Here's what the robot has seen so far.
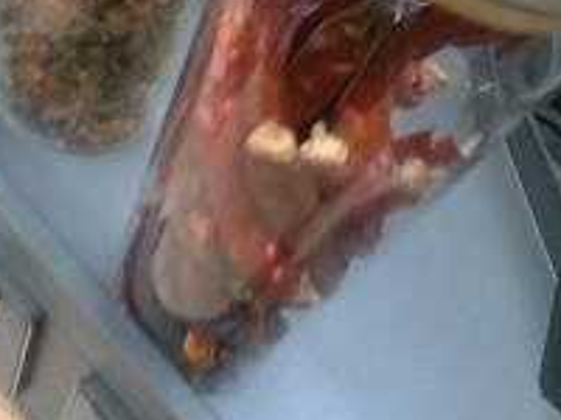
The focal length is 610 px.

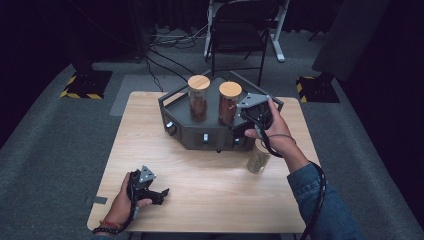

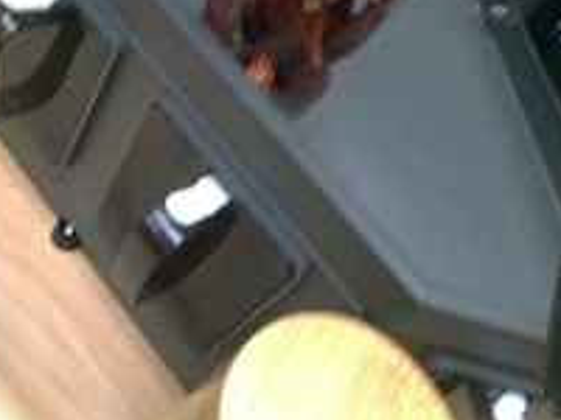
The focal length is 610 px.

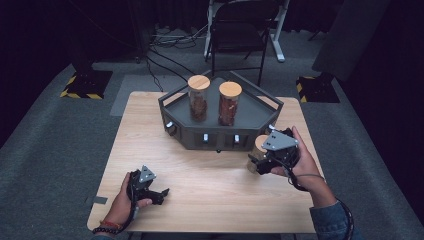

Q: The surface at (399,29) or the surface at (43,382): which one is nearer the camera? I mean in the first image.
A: surface at (399,29)
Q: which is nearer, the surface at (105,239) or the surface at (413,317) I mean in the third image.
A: surface at (413,317)
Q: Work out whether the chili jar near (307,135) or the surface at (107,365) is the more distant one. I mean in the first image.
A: surface at (107,365)
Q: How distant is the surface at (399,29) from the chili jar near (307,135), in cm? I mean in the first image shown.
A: 2.6
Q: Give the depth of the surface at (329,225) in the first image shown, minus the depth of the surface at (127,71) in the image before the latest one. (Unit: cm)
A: -9.9
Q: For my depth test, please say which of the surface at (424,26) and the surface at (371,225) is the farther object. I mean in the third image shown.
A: surface at (424,26)
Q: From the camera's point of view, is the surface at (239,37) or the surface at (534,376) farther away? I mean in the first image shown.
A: surface at (534,376)
